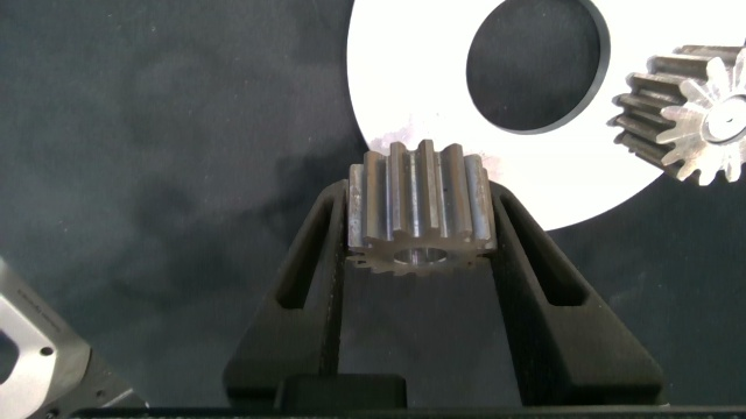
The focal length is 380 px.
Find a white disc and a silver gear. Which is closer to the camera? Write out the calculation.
White disc: pixel (571, 174), depth: about 15.3 cm
Silver gear: pixel (421, 217), depth: about 9.5 cm
Comparison: 9.5 < 15.3
Closer to the camera: silver gear
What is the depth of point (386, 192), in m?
0.10
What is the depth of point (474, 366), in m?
0.21
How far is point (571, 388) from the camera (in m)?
0.06
